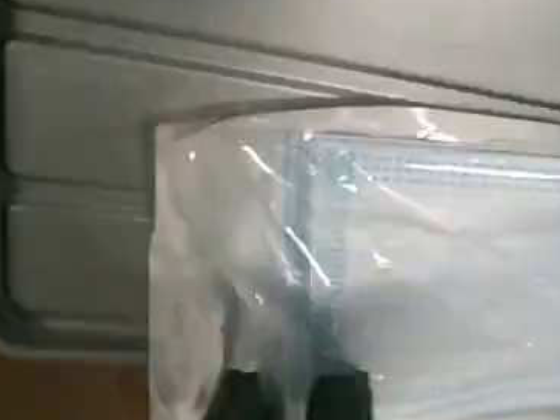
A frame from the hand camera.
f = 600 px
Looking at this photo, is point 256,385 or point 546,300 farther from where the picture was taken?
point 546,300
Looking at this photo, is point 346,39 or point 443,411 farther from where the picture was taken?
point 443,411
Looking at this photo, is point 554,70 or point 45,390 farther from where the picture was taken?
point 45,390
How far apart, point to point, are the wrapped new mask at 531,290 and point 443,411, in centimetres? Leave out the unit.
4.7
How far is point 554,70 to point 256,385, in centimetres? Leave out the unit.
11.6
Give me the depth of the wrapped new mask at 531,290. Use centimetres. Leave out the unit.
17.6
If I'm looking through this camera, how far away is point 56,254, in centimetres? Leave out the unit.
17.5
